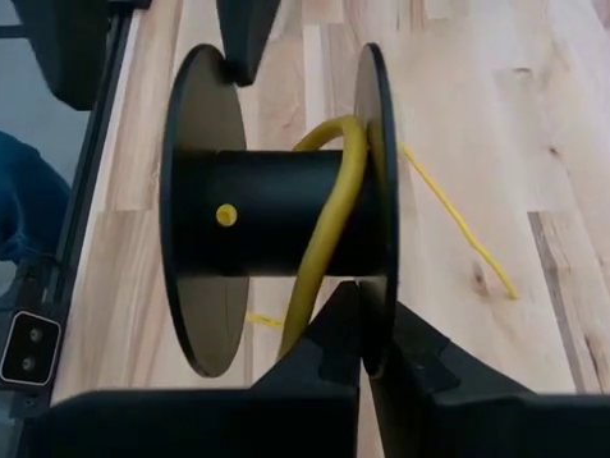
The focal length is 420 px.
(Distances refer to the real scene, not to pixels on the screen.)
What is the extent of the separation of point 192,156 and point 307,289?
0.125ft

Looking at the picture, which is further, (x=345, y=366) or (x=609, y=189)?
(x=609, y=189)

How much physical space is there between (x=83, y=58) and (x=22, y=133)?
5.089 feet

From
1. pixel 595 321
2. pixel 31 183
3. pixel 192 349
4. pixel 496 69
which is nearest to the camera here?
pixel 192 349

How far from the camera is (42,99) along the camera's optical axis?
143.0cm

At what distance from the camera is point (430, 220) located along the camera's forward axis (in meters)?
0.333

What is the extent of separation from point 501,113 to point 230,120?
0.336 meters

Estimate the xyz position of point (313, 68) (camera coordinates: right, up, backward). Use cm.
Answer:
(0.9, 15.8, -40.9)

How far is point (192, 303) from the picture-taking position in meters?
0.089

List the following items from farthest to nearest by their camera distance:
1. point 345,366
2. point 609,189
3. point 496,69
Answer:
point 496,69
point 609,189
point 345,366

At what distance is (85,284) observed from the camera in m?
0.329

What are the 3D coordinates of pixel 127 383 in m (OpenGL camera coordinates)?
(-0.125, -0.109, -0.296)

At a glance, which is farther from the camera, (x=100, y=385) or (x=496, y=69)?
(x=496, y=69)

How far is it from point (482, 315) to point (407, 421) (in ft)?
0.849

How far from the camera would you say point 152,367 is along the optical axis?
0.299 meters

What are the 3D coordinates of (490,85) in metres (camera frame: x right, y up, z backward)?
(0.178, 0.138, -0.387)

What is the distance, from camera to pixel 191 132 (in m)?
0.091

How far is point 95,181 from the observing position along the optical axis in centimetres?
37.0

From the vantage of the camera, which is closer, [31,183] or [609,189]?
[609,189]

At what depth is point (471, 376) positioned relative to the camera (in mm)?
61

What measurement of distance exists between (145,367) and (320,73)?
30.2 cm

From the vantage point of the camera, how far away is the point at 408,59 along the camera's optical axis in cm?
40.7

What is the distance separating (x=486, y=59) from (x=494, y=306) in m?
0.250
